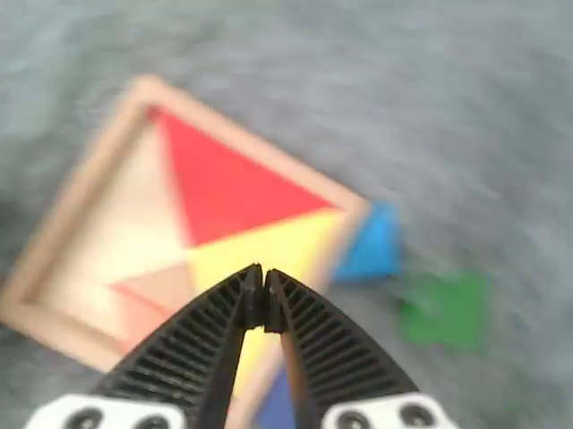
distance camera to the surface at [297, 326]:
10 centimeters.
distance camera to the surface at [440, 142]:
20 centimeters.
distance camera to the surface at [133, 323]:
18 centimeters.
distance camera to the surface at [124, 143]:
19 centimeters.
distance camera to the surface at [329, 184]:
19 centimeters.
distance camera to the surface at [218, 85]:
20 centimeters.
